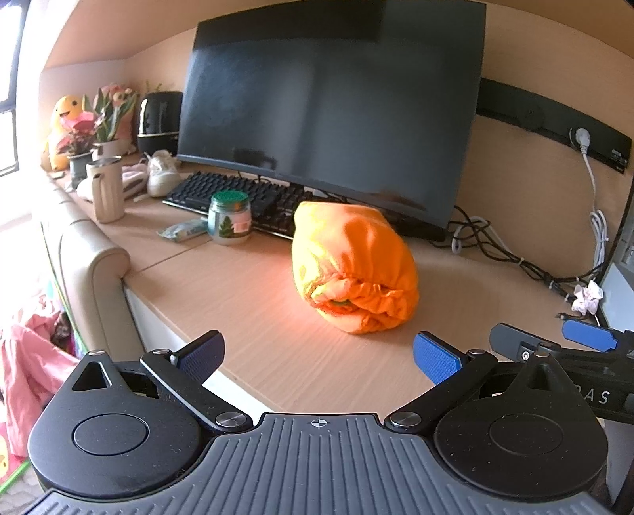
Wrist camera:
is the spot at [333, 375] closer than 20 cm to the camera
Reply YES or NO.
NO.

How far away does the spot at [188, 47] sit from the point where this was shot?
I'd say 94.1 cm.

What distance separates the spot at [508, 192] from the camera?
Its depth is about 54.1 cm.

distance the spot at [162, 260] and the spot at [508, 192]
Best guess: 70.1 cm.

For the log: distance between the spot at [188, 47] and the spot at [333, 375]?
About 134.2 cm apart.

Find the real distance, not the image one, between the spot at [315, 125] and the spot at [104, 112].
Roughly 137.6 cm in a straight line.

am i right that the spot at [104, 112] is further from camera than the spot at [441, 215]
Reply YES or NO.
YES.

What distance is the spot at [162, 260] from the camera at?
Roughly 46.5 cm.

